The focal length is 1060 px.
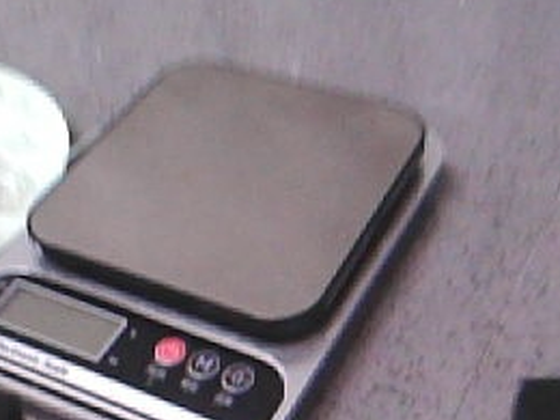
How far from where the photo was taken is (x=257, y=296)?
40.1 centimetres

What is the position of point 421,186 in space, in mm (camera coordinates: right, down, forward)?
(62, -10, 468)

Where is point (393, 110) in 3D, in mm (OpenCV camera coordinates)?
(51, -45, 479)

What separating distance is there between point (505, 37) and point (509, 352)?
0.744 feet

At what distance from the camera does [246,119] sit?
48.1cm

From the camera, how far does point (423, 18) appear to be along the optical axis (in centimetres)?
60.7

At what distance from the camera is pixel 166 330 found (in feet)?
1.335

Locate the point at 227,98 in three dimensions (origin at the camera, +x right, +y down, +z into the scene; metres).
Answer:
(-0.025, -0.052, 0.494)

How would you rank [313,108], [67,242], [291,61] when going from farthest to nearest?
[291,61] → [313,108] → [67,242]

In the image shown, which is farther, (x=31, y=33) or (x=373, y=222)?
(x=31, y=33)

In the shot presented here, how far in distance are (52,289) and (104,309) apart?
25mm

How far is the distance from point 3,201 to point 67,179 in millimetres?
40

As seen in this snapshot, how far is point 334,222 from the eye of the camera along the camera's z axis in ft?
1.403

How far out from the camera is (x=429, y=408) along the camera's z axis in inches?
15.90

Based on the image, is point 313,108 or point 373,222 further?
point 313,108

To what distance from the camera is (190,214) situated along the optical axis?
43.7cm

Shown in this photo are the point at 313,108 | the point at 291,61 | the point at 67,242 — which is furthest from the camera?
the point at 291,61

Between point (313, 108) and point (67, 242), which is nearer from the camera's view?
point (67, 242)

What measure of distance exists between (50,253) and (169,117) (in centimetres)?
9.2

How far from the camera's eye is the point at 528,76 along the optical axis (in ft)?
1.844

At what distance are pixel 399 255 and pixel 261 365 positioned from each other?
100mm

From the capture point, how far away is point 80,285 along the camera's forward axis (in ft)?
1.400

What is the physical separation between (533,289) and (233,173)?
0.134 metres
